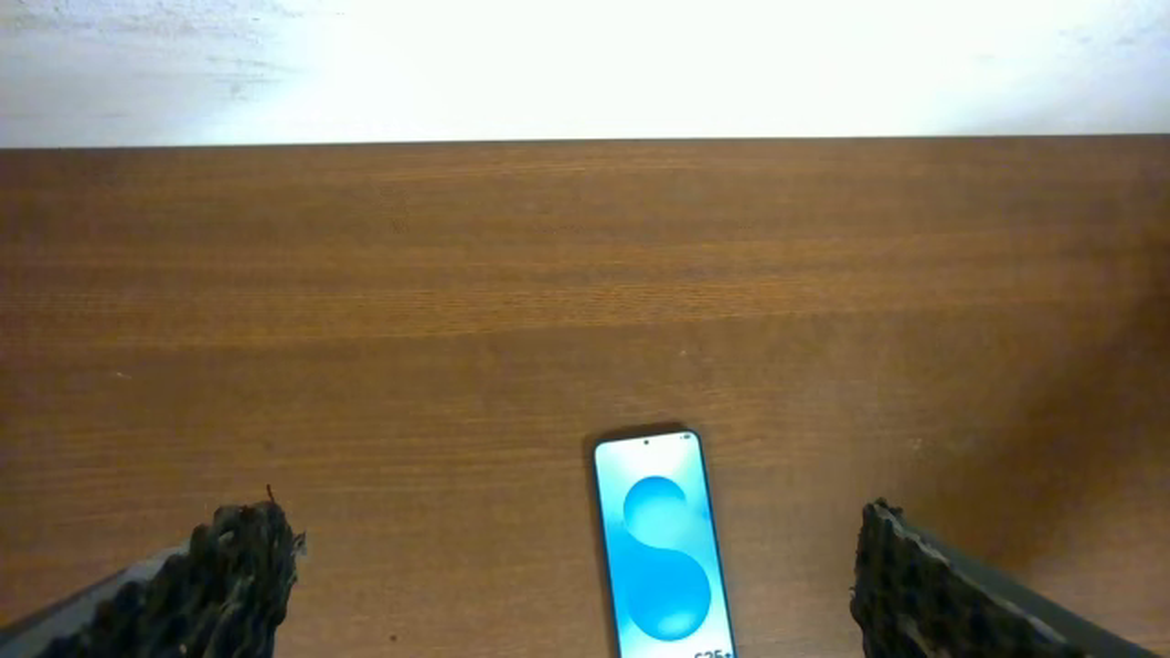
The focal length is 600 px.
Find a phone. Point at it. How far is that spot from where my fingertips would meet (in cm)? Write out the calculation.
Where the fingertips would meet: pixel (580, 540), depth ≈ 9.5 cm
Phone: pixel (668, 593), depth ≈ 38.5 cm
Ahead = object depth - fingertip depth = 38.5 - 9.5 = 29.0 cm
Right of the fingertips ≈ 5.4 cm
Down from the fingertips ≈ 13.8 cm
Distance = √(ahead² + right² + down²) = √(29.0² + 5.4² + 13.8²) = 32.6 cm
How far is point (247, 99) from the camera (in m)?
0.38
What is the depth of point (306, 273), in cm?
41.6
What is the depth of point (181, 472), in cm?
37.7
